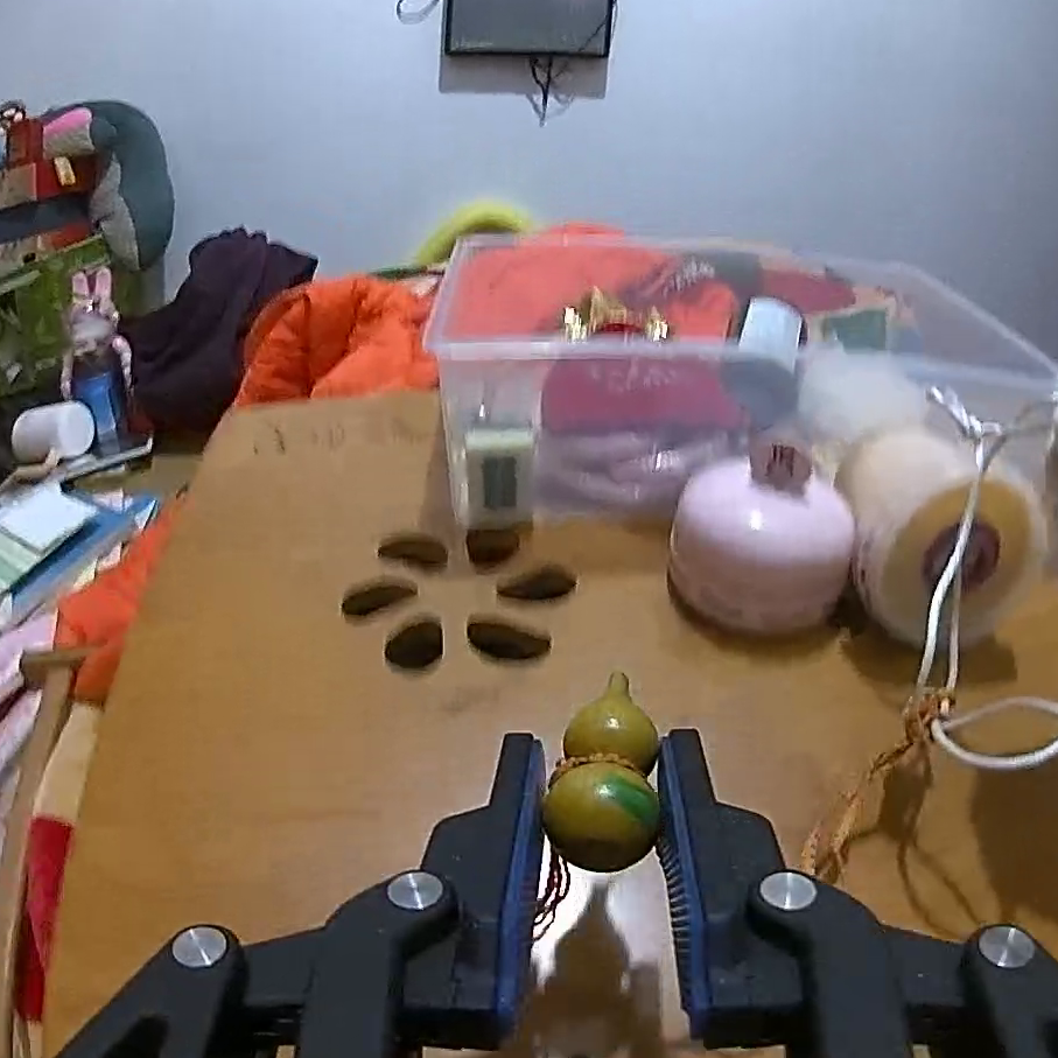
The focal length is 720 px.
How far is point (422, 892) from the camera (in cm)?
7.6
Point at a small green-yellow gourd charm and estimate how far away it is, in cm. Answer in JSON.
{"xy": [603, 800], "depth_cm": 10.3}
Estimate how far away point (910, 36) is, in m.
1.444
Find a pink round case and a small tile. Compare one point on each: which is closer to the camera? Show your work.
Pink round case: at (761, 549), depth ~ 21.1 cm
Small tile: at (504, 470), depth ~ 24.8 cm
Comparison: 21.1 < 24.8
Answer: pink round case
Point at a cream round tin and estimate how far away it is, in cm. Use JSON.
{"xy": [943, 544], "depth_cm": 20.5}
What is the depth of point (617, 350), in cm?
21.9
